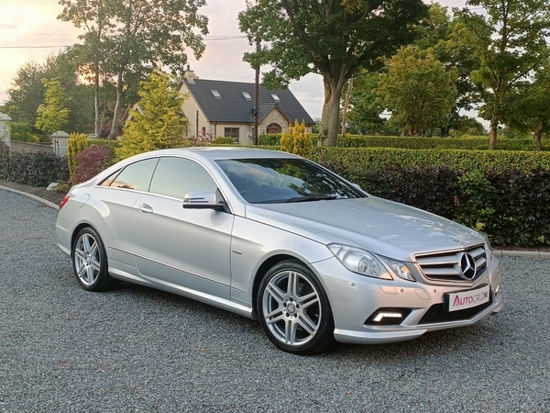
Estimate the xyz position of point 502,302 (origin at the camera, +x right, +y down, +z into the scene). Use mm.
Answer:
(1843, 775, 4938)

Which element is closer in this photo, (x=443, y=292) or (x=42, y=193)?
(x=443, y=292)

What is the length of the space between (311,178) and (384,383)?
2369 mm

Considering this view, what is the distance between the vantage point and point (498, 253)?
28.6 ft

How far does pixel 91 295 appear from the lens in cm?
632

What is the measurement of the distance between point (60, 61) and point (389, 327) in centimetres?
4729

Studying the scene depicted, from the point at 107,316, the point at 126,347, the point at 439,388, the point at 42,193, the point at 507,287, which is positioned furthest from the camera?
the point at 42,193

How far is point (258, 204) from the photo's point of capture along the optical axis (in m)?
5.04

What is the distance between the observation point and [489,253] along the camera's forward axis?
4930mm

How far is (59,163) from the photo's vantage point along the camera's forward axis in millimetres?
18812

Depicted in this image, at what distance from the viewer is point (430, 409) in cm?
362

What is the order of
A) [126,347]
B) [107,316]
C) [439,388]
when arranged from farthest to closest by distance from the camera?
1. [107,316]
2. [126,347]
3. [439,388]

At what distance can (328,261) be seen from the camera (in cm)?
427

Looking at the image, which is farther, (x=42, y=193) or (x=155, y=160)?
(x=42, y=193)

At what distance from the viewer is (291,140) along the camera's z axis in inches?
571

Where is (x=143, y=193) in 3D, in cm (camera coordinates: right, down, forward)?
(-128, -13, 593)

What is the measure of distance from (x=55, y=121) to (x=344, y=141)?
32.1m

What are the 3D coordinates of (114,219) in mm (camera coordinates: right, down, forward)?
(-1607, 133, 6094)

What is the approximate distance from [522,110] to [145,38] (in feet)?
91.1

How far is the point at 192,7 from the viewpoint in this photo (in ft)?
145

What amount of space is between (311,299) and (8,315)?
9.88 feet

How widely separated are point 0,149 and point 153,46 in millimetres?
21130
